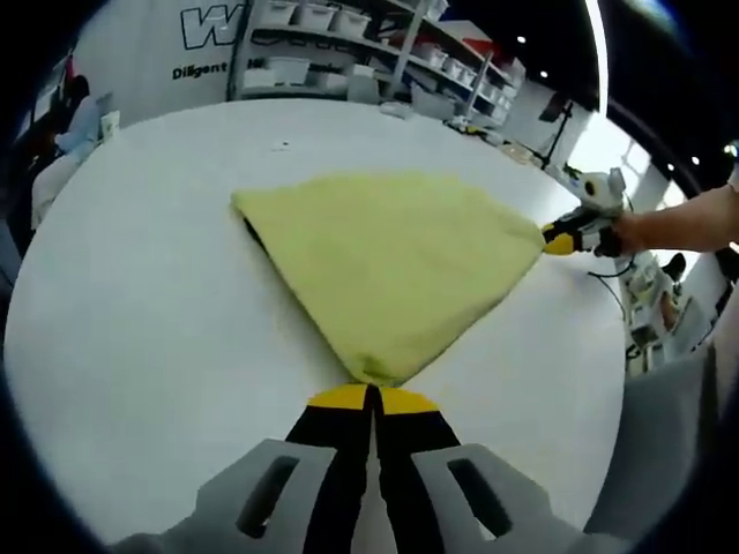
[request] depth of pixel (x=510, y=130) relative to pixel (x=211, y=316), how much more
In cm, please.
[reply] 379.0 centimetres.
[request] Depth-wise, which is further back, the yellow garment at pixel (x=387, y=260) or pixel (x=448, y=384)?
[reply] The yellow garment at pixel (x=387, y=260) is more distant.
